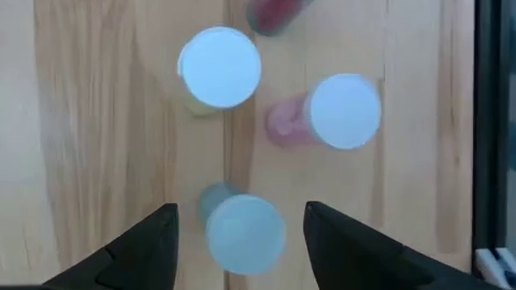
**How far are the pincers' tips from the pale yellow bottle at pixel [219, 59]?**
approx. 2.0 in

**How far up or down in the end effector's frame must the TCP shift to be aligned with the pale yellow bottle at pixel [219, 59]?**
1.9 in up

